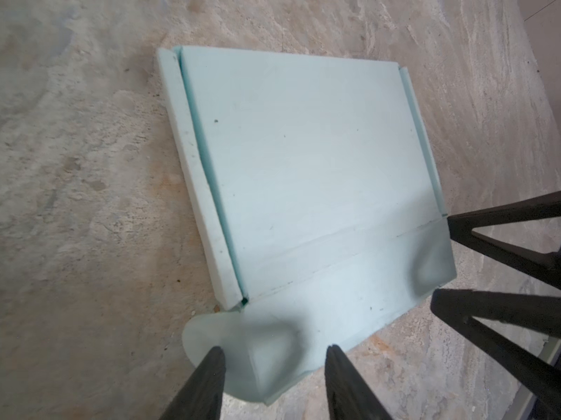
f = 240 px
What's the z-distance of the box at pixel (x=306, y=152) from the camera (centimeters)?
12.0 centimeters
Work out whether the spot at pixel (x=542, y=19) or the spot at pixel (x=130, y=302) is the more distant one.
The spot at pixel (x=542, y=19)
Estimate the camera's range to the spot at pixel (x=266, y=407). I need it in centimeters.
12.7 centimeters
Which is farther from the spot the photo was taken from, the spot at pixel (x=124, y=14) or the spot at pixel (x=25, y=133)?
The spot at pixel (x=124, y=14)
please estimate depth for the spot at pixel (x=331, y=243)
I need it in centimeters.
11.6 centimeters
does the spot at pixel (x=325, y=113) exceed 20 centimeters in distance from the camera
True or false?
False
